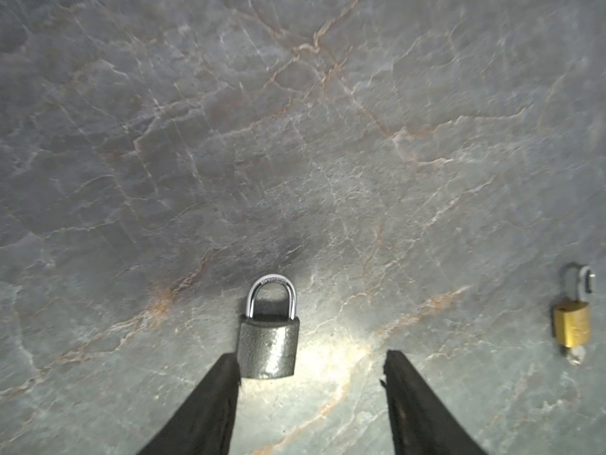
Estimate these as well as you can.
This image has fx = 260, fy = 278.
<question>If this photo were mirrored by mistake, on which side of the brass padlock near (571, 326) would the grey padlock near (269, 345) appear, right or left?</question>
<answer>Right.</answer>
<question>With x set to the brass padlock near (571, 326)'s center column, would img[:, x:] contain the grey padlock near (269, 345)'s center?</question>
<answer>No.</answer>
